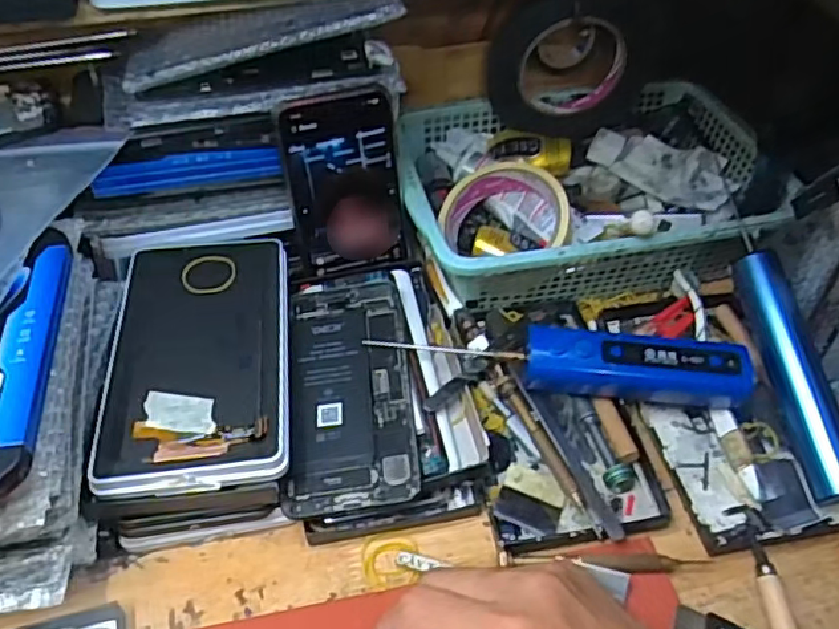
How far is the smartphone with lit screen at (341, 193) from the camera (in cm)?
49.5
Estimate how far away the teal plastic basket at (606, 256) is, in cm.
55.3
